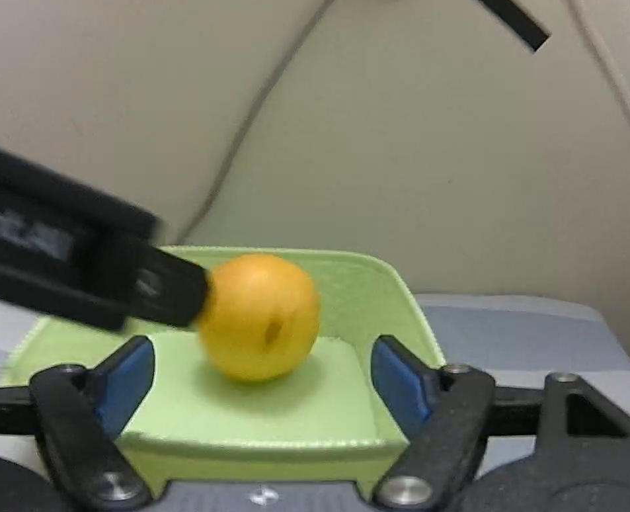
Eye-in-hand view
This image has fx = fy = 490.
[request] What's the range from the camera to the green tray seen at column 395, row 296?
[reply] That's 26.4 centimeters.
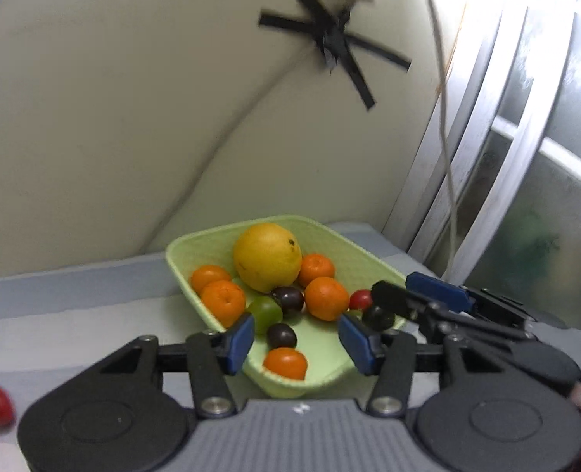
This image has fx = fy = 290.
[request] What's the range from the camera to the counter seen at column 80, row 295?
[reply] That's 21.2 centimeters.
